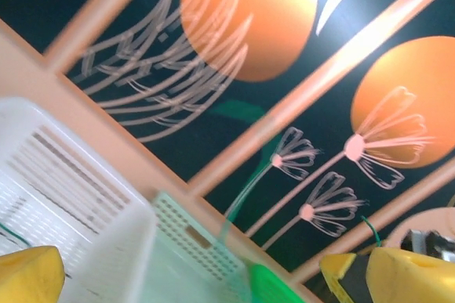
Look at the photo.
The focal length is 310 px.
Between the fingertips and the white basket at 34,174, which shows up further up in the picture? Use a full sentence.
In the picture, the white basket at 34,174 appears further up.

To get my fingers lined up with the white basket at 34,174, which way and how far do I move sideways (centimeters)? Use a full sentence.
I need to move sideways to line up with the white basket at 34,174, and the move is 25.7 cm left.

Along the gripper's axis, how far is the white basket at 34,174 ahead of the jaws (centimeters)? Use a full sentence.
Ignoring sideways offset, the white basket at 34,174 is ahead of the fingertips along the gripper's pointing direction by 30.9 cm.

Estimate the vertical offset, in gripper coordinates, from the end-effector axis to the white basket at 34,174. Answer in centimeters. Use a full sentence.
The gripper's vertical error to the white basket at 34,174, expressed in its own frame, is 15.8 cm down.

